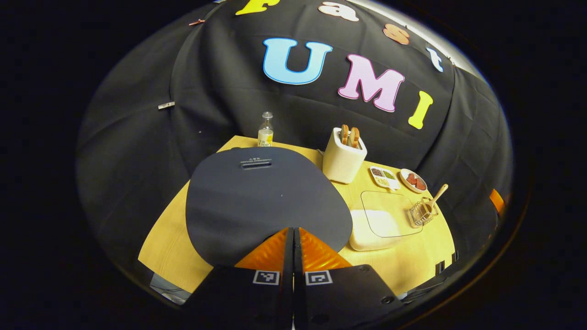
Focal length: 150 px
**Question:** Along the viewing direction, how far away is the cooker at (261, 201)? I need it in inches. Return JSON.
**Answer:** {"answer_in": 6.9}

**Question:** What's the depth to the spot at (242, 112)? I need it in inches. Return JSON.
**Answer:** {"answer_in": 25.0}

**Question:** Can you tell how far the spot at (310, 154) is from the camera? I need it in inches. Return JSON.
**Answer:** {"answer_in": 26.3}

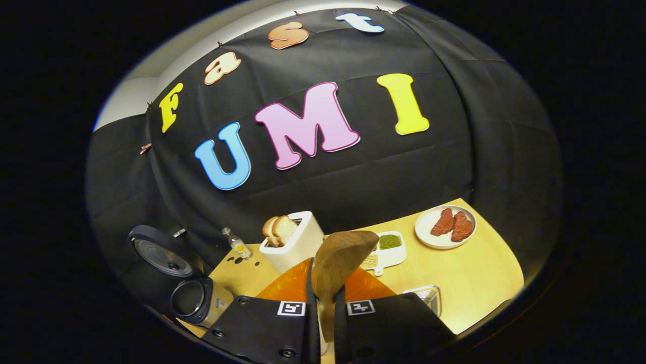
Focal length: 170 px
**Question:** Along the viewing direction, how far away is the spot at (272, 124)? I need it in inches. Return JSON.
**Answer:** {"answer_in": 24.0}

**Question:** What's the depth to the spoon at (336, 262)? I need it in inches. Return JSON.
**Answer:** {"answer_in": 3.0}

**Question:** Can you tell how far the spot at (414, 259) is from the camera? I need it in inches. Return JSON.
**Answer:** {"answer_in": 14.0}

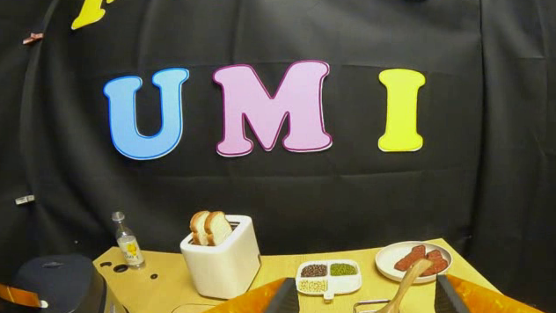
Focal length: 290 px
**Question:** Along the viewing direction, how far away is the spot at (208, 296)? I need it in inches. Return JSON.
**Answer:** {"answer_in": 24.0}

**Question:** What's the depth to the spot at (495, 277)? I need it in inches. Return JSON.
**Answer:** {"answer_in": 31.1}

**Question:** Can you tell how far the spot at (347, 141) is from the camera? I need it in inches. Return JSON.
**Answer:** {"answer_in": 35.4}

